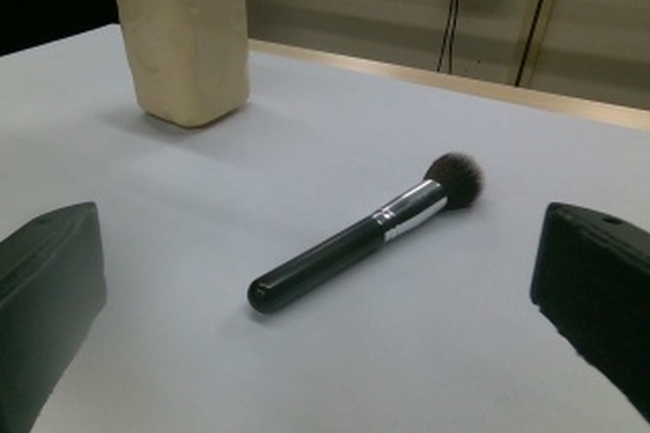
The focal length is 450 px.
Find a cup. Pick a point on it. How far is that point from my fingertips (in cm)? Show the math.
Where the fingertips would meet: at (312, 213), depth ≈ 11.2 cm
Cup: at (184, 47), depth ≈ 32.5 cm
Forward = object depth - fingertip depth = 32.5 - 11.2 = 21.3 cm
Right of the fingertips ≈ -7.6 cm
Down from the fingertips ≈ -10.9 cm
Distance = √(forward² + right² + down²) = √(21.3² + (-7.6)² + (-10.9)²) = 25.1 cm
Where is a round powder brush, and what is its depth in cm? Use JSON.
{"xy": [366, 235], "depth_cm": 23.1}
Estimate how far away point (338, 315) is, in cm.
20.6
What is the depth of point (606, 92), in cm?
127.4
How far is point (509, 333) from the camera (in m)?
0.19
